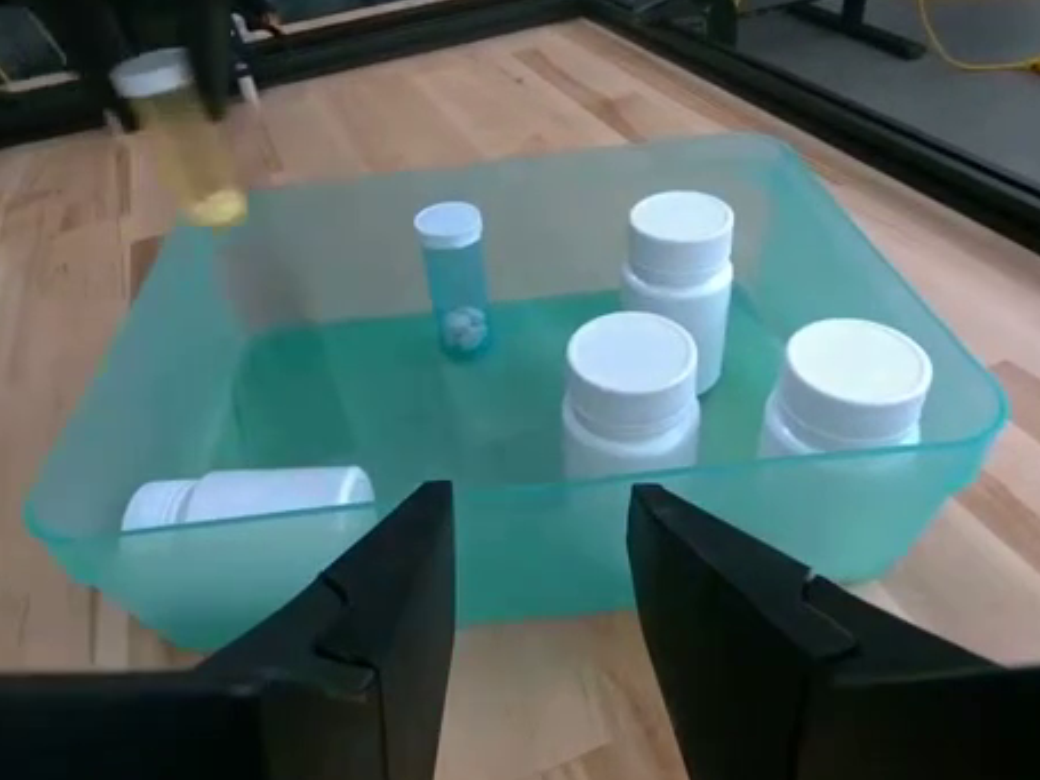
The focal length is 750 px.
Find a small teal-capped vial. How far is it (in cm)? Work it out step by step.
Position in the image: (449, 268)
Edges: (446, 201), (458, 356)
Size in pixels = √((458 - 446)² + (356 - 201)²) = 155 px
Actual size ≈ 6.5 cm
Depth = focal length · actual size / size in pixels = 750 · 6.5 / 155 = 31.5 cm
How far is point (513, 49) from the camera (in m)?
0.625
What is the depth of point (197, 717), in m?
0.036
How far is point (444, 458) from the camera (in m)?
0.277
